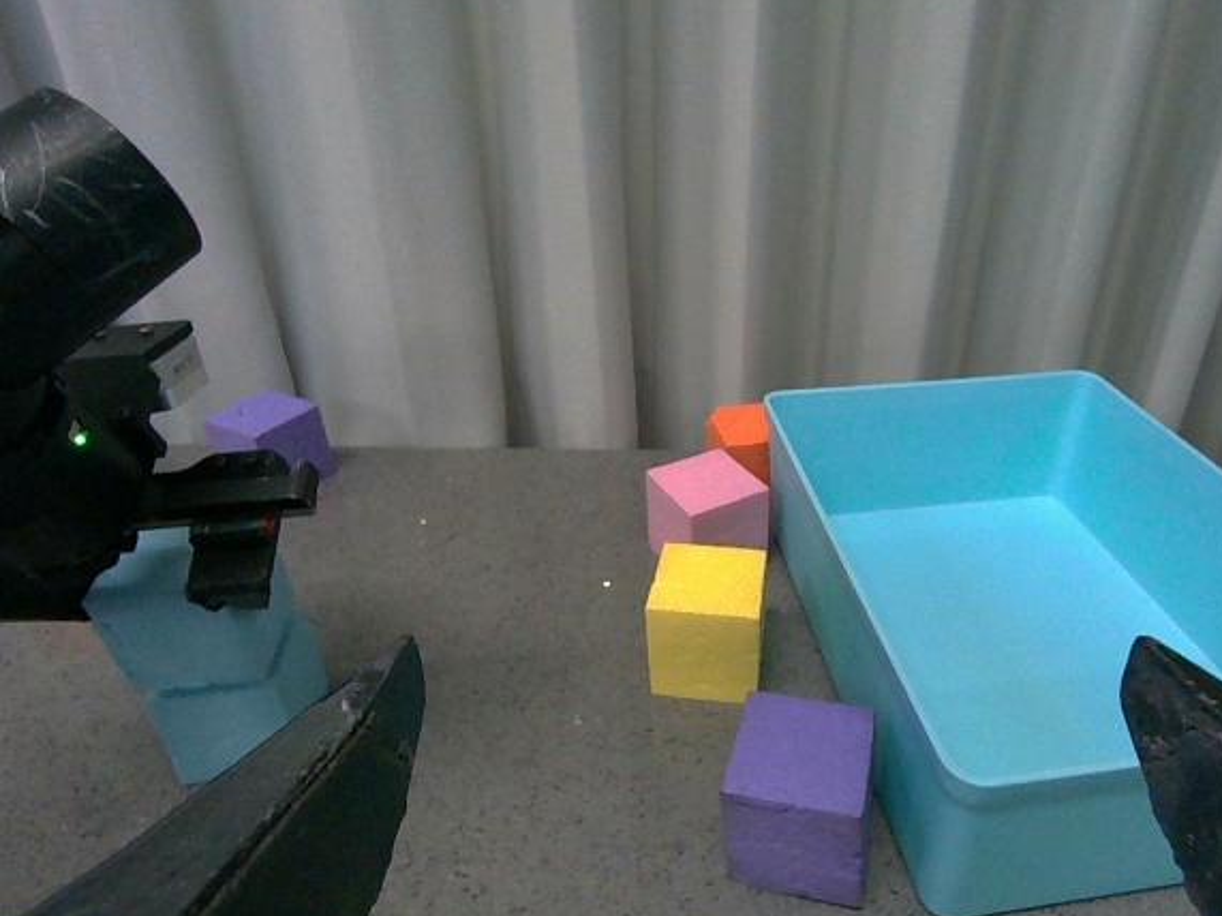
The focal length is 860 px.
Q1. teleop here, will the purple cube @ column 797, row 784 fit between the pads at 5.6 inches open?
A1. yes

